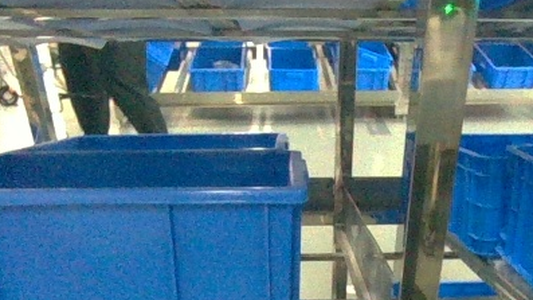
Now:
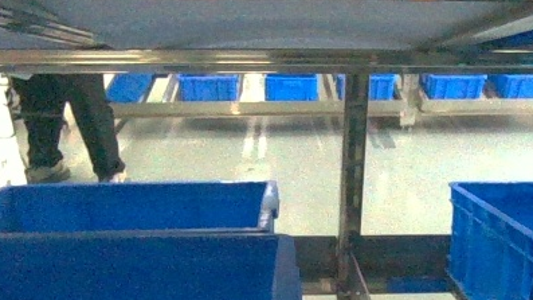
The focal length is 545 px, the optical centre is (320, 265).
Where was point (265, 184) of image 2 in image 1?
[276, 134]
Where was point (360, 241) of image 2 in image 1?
[352, 183]
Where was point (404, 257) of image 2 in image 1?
[388, 196]
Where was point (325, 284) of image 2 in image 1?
[324, 216]
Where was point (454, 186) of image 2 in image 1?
hidden
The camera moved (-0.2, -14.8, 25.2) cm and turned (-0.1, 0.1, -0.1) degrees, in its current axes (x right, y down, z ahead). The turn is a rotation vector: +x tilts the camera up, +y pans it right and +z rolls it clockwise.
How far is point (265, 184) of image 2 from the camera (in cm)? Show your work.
In image 1: (276, 134)
Lens distortion: small
With the camera's turn undone = (276, 134) rotated by (0.1, -0.1, 0.1) degrees = (275, 133)
Parallax in y = 133 - 184 = -51 px
Pixels from centre = 133 - 265 = -132 px
Depth = (focal length * move down - pixels from centre * move ahead) / parallax = (545 * (-14.8) - (-132) * 25.2) / (-51) = (-8066 - (-3326.4)) / (-51) = -4739.6 / (-51) = 92.9 cm
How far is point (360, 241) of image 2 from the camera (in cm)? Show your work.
In image 1: (352, 183)
Lens distortion: small
With the camera's turn undone = (352, 183) rotated by (0.1, -0.1, 0.1) degrees = (351, 182)
Parallax in y = 182 - 241 = -59 px
Pixels from centre = 182 - 265 = -83 px
Depth = (focal length * move down - pixels from centre * move ahead) / parallax = (545 * (-14.8) - (-83) * 25.2) / (-59) = (-8066 - (-2091.6)) / (-59) = -5974.4 / (-59) = 101.3 cm
